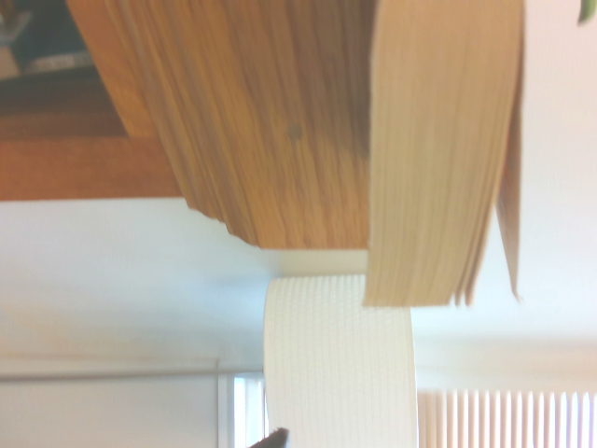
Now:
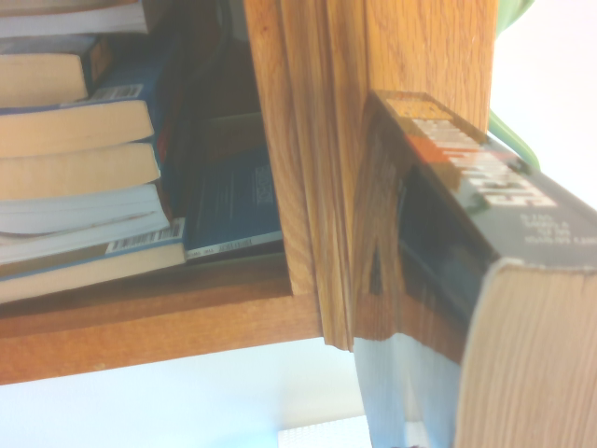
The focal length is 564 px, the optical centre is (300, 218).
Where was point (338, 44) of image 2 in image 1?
out of view
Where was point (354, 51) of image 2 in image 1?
out of view
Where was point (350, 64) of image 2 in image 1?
out of view
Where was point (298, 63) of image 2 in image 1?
out of view
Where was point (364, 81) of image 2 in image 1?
out of view
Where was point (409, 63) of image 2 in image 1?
out of view
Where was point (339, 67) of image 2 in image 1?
out of view
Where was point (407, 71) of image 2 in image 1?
out of view
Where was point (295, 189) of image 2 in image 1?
out of view
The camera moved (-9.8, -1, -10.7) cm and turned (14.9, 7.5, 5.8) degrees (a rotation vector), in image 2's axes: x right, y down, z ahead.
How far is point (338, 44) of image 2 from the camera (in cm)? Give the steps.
In image 1: out of view, so can't triangulate
Depth by eye ≈ 23.7 cm
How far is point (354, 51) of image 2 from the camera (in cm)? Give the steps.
In image 1: out of view, so can't triangulate
Depth by eye ≈ 23.7 cm
